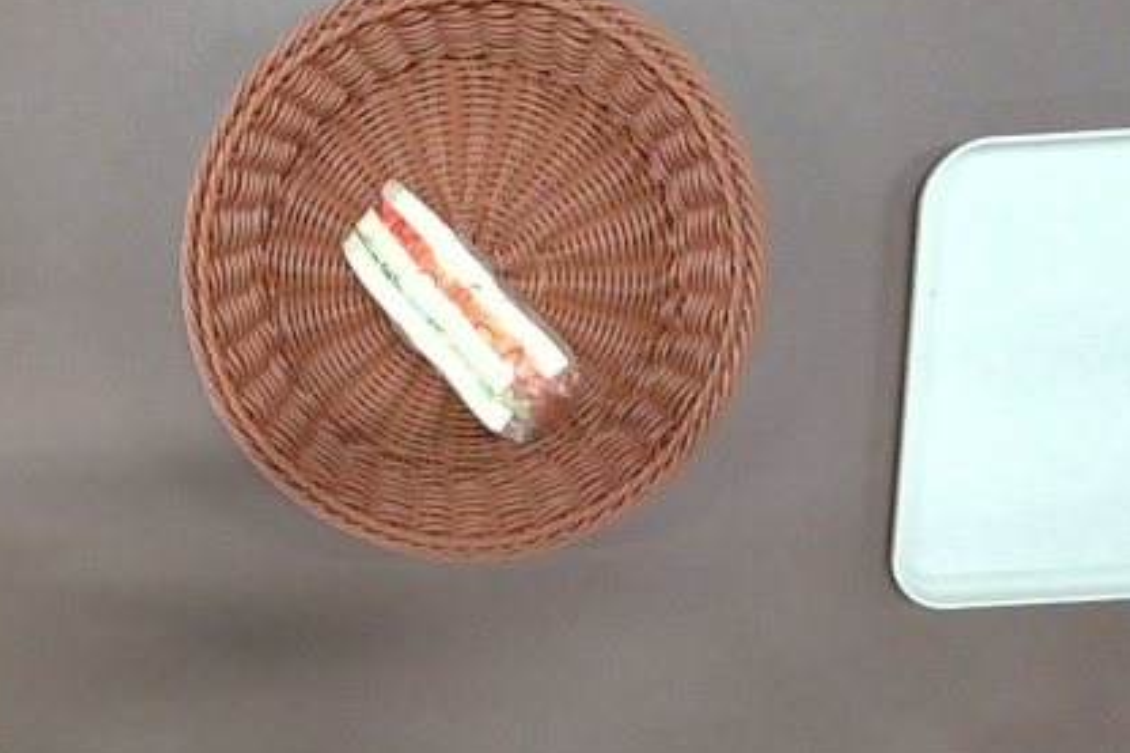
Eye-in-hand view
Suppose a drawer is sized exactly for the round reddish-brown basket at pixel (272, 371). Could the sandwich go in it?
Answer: yes
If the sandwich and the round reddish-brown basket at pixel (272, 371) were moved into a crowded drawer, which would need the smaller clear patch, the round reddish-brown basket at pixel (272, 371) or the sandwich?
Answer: the sandwich
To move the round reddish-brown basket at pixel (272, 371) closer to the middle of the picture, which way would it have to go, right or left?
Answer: right
